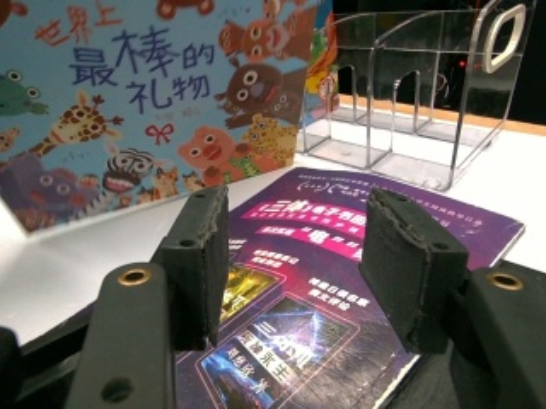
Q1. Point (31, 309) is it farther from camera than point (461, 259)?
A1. Yes.

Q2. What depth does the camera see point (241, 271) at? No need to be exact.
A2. 21 centimeters.

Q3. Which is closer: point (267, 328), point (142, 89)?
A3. Point (267, 328).

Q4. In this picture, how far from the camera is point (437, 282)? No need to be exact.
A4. 8 centimeters.

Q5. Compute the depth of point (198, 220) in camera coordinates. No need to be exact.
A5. 9 centimeters.

